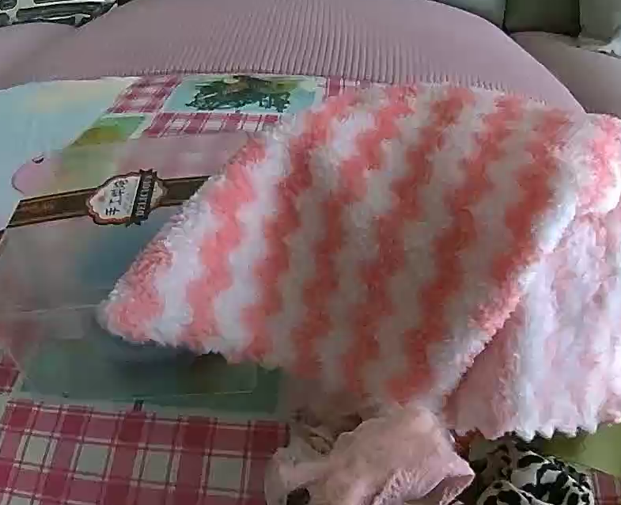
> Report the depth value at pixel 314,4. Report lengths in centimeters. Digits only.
65.9
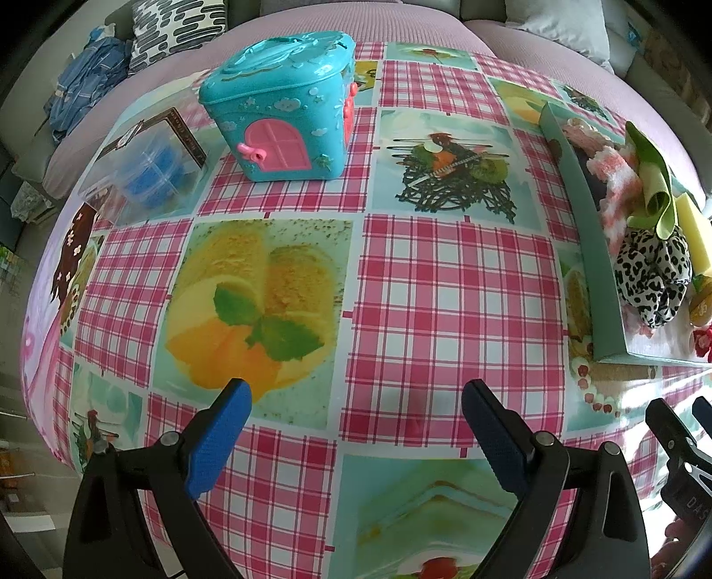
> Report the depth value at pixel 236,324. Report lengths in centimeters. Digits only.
14.0
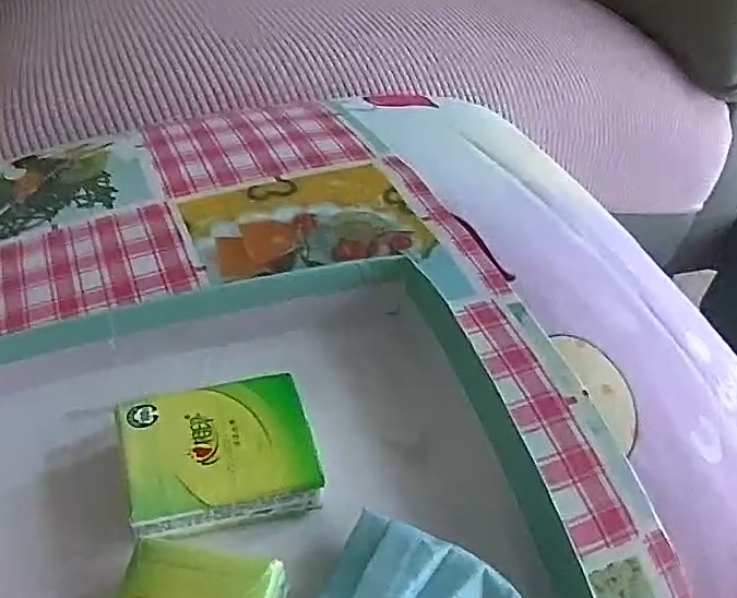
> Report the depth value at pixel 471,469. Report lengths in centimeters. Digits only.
23.3
